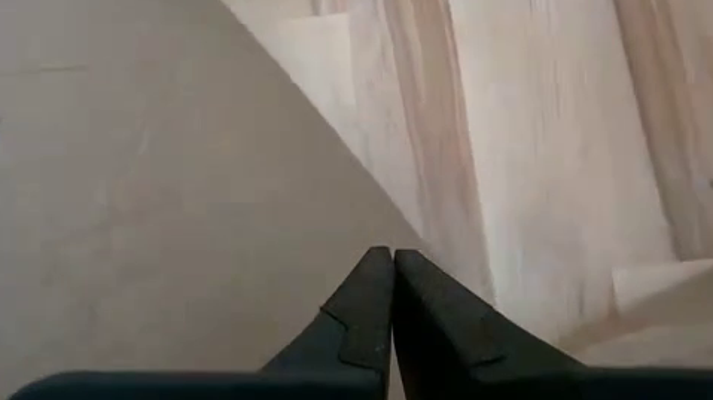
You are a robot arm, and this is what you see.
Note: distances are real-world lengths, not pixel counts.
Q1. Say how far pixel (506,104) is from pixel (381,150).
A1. Approx. 54 mm.

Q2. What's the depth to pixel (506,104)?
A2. Approx. 195 mm.

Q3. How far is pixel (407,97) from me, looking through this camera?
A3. Approx. 197 mm.

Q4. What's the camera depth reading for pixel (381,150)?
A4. Approx. 193 mm.

